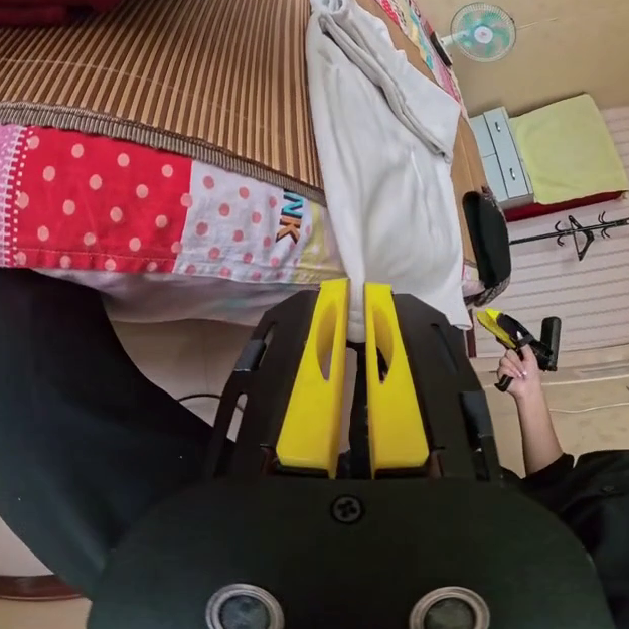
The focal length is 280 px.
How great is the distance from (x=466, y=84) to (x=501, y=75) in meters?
0.324

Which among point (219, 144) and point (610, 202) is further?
point (610, 202)

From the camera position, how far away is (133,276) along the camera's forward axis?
18.5 cm

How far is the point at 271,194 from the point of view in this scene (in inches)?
8.97

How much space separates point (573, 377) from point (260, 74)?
97.46 inches

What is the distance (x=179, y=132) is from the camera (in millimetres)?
160

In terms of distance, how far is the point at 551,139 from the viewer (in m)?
1.629

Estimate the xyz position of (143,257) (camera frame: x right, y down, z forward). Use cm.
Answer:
(-11.7, -3.6, 17.4)

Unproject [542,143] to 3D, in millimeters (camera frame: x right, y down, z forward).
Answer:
(2012, -1532, 1691)

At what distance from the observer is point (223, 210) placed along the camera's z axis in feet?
0.654

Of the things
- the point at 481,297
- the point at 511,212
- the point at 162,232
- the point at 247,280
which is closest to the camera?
the point at 162,232

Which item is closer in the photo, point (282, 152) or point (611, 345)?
point (282, 152)

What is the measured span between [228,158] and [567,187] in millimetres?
2819

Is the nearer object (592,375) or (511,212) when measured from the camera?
(592,375)

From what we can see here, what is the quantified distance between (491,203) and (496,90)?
189.3cm

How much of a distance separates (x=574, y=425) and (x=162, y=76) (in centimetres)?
169.9

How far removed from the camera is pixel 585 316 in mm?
1878

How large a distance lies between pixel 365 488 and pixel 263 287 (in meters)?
0.238

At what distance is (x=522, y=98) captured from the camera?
5.348ft

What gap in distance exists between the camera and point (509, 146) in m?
1.826

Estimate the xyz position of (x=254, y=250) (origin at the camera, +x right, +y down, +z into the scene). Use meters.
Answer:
(-0.052, -0.053, 0.233)

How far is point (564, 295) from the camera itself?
6.622 feet

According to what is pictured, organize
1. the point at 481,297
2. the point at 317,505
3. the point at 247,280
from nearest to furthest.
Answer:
1. the point at 317,505
2. the point at 247,280
3. the point at 481,297
